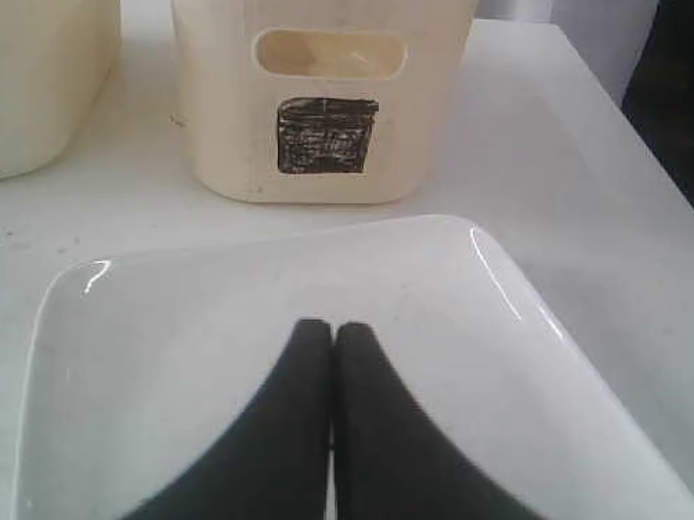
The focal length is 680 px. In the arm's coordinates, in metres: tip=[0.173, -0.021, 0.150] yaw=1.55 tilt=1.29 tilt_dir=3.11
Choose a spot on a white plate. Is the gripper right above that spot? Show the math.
White plate: pixel (158, 343)
Going straight down, the gripper lands: below the picture
Gap right in the picture ≈ -0.076 m
Gap up in the picture ≈ 0.144 m
Picture right, in the arm's axes = (cos(yaw), sin(yaw)) = (cos(1.55), sin(1.55)) = (0.021, 1.000)
Picture up, in the arm's axes = (-sin(yaw), cos(yaw)) = (-1.000, 0.021)
Move = gap right × picture right + gap up × picture up = -0.076 × (0.021, 1.000) + 0.144 × (-1.000, 0.021) = (-0.146, -0.073) m
Target = tip + move = (0.173, -0.021) + (-0.146, -0.073) = (0.027, -0.094) m
Distance to move = √((-0.146)² + (-0.073)²) = 0.163 m
Lined up (within 0.02 m)? 0.163 ≥ 0.02, so no
